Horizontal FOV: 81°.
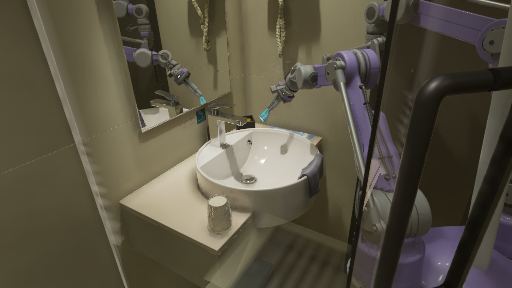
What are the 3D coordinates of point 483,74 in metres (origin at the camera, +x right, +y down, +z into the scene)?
(0.166, -0.051, 0.217)

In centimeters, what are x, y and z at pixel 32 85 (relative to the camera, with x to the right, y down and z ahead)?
(-54.4, -14.2, 72.6)

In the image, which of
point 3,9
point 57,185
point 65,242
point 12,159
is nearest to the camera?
point 3,9

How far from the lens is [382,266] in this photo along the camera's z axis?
0.973 ft

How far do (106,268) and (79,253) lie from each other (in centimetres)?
13.8

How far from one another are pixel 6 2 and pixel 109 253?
78.6cm

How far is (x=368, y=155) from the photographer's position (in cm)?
39.6

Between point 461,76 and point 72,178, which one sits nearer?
point 461,76

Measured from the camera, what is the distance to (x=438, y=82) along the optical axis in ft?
0.697

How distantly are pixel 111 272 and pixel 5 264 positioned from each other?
0.353 metres

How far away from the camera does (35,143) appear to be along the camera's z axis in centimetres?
76.0

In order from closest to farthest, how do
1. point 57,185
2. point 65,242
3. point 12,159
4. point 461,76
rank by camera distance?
point 461,76, point 12,159, point 57,185, point 65,242

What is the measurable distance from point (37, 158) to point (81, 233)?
28.5 centimetres

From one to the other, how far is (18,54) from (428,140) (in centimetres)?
84.7

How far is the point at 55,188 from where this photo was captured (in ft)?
2.712

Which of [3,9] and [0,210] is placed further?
[0,210]

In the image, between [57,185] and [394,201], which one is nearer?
[394,201]

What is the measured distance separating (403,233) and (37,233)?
0.922m

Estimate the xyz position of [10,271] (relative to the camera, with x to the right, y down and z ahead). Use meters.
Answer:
(-0.638, 0.331, 0.775)

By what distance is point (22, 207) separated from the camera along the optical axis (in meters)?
0.766

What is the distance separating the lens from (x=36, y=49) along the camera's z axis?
28.23 inches

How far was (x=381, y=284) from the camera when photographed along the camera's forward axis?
0.305 meters

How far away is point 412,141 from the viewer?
0.763 ft
